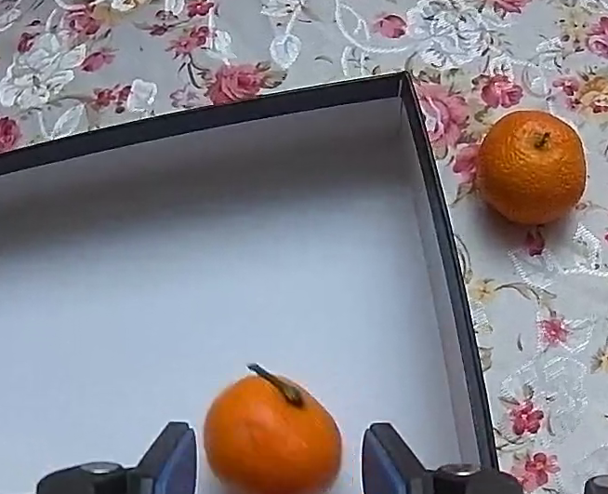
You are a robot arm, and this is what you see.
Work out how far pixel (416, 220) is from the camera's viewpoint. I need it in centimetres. Around 25.1 cm
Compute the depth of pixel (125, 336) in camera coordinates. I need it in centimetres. Around 24.8 cm
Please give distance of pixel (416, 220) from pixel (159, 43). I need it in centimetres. Around 14.3 cm
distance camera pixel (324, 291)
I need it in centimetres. Around 24.6 cm
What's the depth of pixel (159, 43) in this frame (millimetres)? Around 300 mm
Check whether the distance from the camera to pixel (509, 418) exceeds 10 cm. Yep
